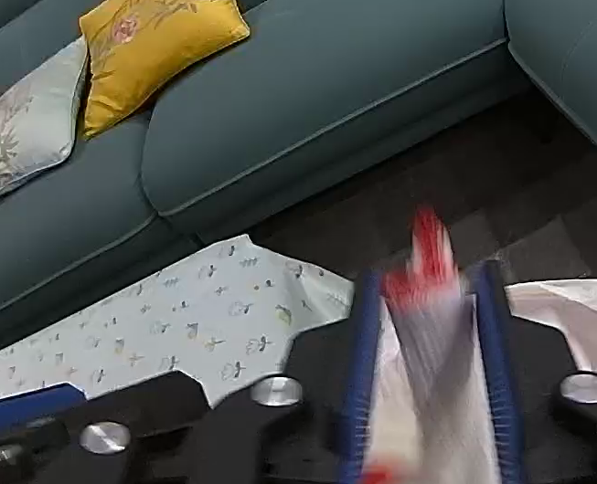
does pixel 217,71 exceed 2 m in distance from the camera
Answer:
no
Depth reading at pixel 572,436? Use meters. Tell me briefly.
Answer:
From where the picture was taken, pixel 572,436 is about 0.07 m away.
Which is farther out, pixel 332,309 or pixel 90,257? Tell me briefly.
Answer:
From the camera's viewpoint, the farther of pixel 332,309 and pixel 90,257 is pixel 90,257.
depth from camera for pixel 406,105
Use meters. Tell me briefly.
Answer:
From where the picture was taken, pixel 406,105 is about 0.90 m away.
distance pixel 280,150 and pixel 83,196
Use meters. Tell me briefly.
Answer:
Measured point to point, pixel 280,150 and pixel 83,196 are 0.39 m apart.
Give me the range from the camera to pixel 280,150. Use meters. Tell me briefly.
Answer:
Pixel 280,150 appears at a camera distance of 0.92 m.
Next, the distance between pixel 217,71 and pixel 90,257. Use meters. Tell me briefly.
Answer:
The distance of pixel 217,71 from pixel 90,257 is about 0.41 m.
